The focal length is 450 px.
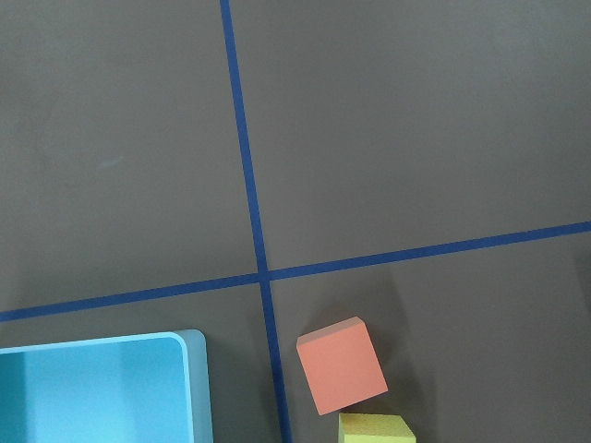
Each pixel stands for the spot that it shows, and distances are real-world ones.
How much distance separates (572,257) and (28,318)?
0.54 metres

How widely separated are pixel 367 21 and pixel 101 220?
348mm

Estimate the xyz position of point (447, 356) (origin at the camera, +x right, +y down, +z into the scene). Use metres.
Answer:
(0.108, 0.131, 0.436)

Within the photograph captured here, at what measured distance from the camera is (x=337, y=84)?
0.48m

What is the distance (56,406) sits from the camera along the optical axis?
430 mm

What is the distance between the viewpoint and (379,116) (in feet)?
1.54

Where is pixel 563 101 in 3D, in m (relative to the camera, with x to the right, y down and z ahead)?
(0.239, -0.126, 0.472)

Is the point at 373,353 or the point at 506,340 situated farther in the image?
the point at 506,340

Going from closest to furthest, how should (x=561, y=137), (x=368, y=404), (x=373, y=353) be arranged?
1. (x=373, y=353)
2. (x=368, y=404)
3. (x=561, y=137)

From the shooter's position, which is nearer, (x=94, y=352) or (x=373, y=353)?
(x=373, y=353)

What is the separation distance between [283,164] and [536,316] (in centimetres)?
29.3

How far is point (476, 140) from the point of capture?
0.47 m

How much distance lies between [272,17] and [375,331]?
13.70 inches

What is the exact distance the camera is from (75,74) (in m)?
0.48

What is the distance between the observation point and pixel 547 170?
0.46 m

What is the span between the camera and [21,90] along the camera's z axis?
18.83 inches

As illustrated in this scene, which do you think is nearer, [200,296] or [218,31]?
[200,296]

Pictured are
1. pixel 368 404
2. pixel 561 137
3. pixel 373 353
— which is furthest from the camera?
pixel 561 137

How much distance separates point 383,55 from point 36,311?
43.9 centimetres

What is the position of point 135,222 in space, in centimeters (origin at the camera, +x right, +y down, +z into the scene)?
(-20.3, 0.2, 45.7)

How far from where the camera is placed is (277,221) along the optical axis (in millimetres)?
457

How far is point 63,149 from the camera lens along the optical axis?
0.47 m

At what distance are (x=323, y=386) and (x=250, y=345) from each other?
0.10 meters
